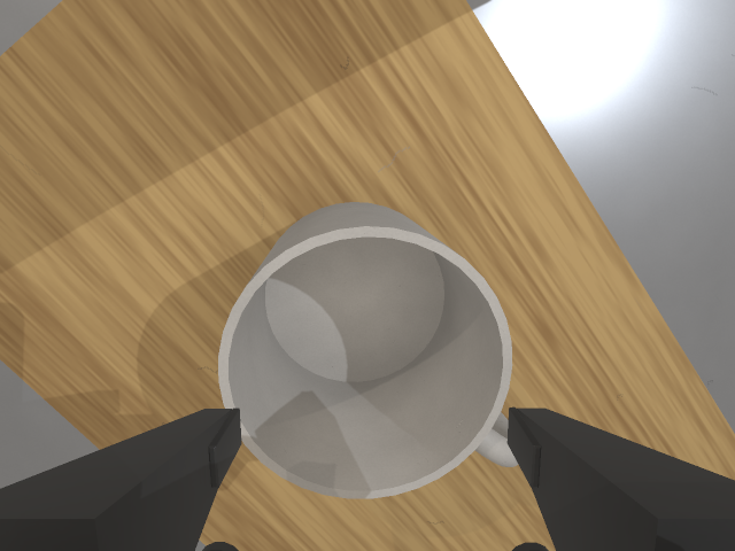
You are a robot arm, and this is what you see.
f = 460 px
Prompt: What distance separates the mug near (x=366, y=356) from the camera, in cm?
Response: 22.3 cm

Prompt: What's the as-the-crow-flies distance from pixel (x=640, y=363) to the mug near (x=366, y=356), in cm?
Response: 14.2 cm

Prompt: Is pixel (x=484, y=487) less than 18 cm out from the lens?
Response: Nope

